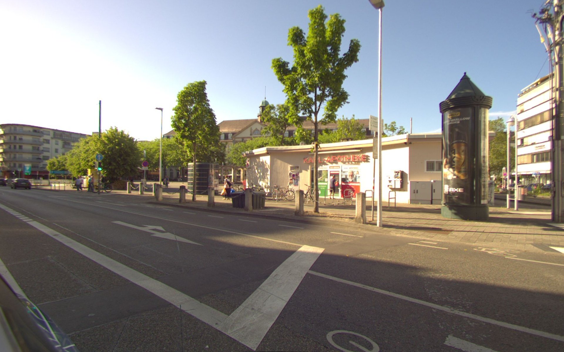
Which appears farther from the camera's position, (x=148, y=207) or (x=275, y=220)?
(x=148, y=207)

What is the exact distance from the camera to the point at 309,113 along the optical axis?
1174cm

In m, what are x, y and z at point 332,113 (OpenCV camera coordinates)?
(2.25, -2.49, 12.13)

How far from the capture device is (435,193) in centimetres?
1654

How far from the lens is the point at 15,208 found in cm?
1276

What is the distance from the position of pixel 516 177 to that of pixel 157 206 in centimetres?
1791

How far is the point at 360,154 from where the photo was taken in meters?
20.2

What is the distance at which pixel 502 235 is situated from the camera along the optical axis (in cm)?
774

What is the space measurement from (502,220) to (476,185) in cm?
135

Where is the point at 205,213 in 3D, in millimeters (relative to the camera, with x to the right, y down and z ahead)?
(-3100, 1624, 12569)

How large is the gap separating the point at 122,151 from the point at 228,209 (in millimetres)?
27178

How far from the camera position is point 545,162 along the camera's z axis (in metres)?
49.8

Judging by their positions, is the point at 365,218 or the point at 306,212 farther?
the point at 306,212

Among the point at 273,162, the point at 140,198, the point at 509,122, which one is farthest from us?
the point at 273,162

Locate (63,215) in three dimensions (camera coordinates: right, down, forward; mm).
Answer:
(-7702, 1407, 10534)

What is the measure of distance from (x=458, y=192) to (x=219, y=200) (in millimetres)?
13262

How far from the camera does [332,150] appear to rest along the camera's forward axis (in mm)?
21576

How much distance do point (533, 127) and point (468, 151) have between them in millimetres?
58995

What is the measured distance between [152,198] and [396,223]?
17478 millimetres

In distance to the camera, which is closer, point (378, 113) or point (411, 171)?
point (378, 113)

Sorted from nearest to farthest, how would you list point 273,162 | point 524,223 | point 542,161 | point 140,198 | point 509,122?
point 524,223 → point 509,122 → point 140,198 → point 273,162 → point 542,161

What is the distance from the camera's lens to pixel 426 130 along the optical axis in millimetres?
16857

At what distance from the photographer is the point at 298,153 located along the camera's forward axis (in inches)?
936
